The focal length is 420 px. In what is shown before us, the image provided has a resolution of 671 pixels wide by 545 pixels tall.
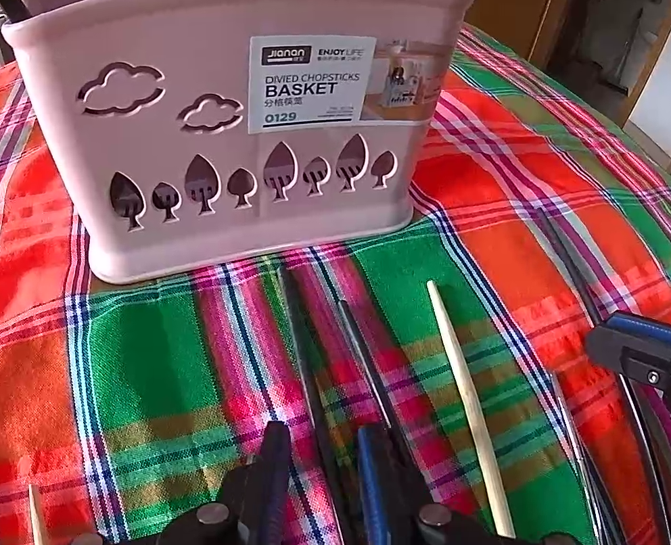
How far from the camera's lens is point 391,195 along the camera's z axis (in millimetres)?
175

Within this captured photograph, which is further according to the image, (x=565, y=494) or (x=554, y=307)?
(x=554, y=307)

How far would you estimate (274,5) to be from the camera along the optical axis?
0.096 meters

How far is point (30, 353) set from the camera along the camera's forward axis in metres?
0.124

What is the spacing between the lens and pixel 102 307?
0.140 meters

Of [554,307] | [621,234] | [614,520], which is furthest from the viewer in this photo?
[621,234]

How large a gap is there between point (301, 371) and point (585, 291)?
14.2 centimetres

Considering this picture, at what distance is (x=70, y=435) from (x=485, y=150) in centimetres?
25.7

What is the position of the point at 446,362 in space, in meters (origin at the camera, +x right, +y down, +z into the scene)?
(0.041, 0.032, 0.145)

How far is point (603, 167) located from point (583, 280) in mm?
140

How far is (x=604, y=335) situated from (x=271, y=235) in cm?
14.5

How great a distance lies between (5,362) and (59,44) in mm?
115

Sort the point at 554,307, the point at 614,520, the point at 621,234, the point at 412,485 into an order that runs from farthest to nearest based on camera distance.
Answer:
the point at 621,234 > the point at 554,307 > the point at 614,520 > the point at 412,485

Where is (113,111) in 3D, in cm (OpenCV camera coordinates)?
(-6.5, -5.0, 10.5)

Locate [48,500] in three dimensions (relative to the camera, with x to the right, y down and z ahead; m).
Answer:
(-0.093, 0.069, 0.094)

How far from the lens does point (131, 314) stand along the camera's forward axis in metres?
0.140

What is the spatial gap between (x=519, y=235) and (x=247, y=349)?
141 mm

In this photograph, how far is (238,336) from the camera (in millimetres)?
141

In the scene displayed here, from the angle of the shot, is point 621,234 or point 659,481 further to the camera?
point 621,234

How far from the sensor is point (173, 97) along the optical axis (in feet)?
0.359

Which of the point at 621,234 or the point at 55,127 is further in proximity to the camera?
the point at 621,234

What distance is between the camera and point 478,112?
27.5 centimetres

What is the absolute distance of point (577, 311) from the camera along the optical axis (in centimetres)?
16.8
